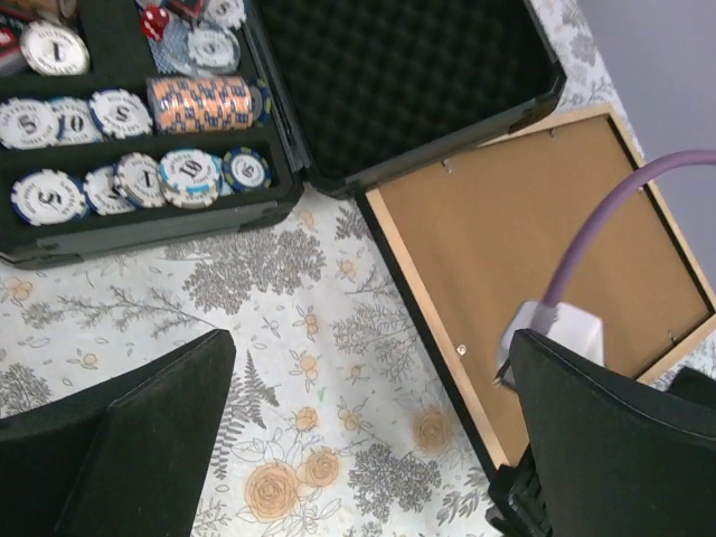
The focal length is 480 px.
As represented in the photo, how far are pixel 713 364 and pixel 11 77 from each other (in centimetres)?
79.2

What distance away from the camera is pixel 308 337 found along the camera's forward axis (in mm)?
403

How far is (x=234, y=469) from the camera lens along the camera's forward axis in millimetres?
350

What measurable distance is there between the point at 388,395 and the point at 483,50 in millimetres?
292

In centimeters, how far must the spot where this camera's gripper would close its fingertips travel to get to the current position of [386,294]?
29.6

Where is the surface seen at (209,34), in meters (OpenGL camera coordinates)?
(-0.118, 0.187, -0.390)

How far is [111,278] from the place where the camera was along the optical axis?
0.358 metres

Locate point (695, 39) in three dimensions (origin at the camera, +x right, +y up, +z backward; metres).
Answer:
(0.480, 0.326, -0.657)

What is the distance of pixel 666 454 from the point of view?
6.8 cm

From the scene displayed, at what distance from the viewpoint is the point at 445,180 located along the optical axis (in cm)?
51.1

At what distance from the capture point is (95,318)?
0.346m

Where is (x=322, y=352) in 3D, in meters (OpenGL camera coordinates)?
(-0.029, -0.071, -0.403)

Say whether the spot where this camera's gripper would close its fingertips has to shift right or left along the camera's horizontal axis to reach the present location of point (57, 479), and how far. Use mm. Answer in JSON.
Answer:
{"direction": "left", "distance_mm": 47}

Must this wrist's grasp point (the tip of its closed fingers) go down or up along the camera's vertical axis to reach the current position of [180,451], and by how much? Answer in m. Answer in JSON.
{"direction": "down", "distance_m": 0.021}

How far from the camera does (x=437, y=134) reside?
37.5 cm

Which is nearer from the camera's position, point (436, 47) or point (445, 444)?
point (436, 47)

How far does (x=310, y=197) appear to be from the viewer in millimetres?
444

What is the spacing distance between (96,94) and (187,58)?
0.075m

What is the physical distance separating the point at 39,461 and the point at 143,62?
1.199ft

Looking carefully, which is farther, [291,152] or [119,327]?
[291,152]

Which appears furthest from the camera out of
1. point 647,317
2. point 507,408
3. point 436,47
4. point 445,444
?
point 647,317

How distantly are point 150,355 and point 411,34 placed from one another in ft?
1.053

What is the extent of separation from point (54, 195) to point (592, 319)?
1.121 feet

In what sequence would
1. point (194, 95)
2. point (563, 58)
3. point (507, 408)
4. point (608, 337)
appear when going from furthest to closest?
1. point (563, 58)
2. point (608, 337)
3. point (507, 408)
4. point (194, 95)

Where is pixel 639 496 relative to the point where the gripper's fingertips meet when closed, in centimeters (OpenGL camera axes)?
(4.1, -1.7, 7.4)

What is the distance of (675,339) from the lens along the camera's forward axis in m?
0.574
